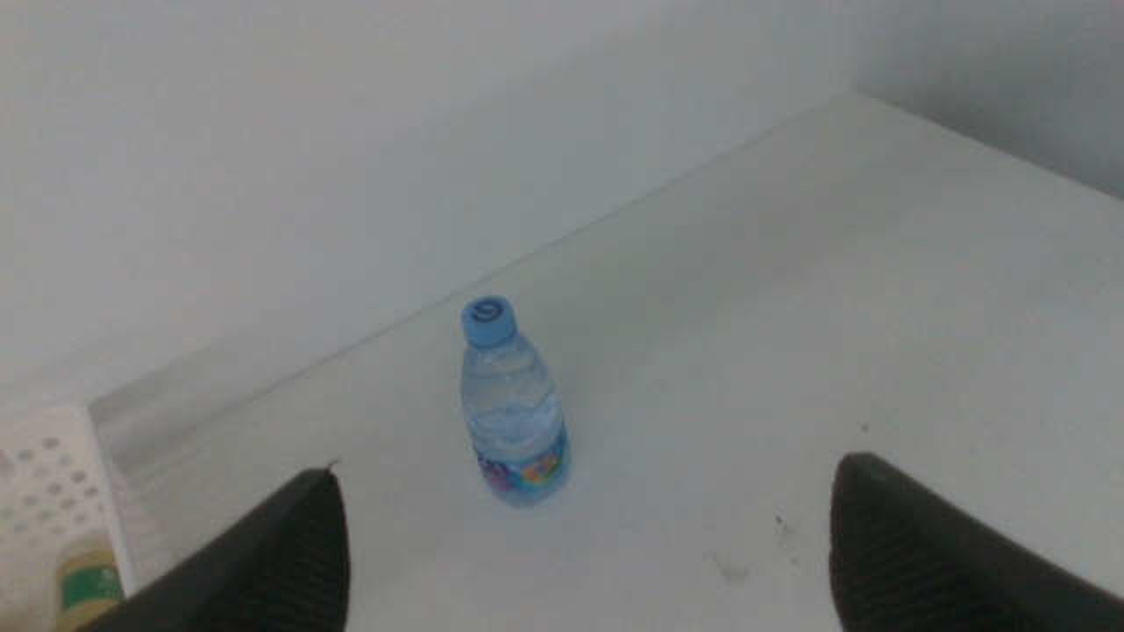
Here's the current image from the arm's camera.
Let's figure out how wide the bottle located at (510, 397) is. (Unit: inches)
Answer: Around 2.3 inches across.
Tell me the distance between the camera and the bottle located at (510, 397). (Unit: inches)
Answer: 19.3 inches or so.
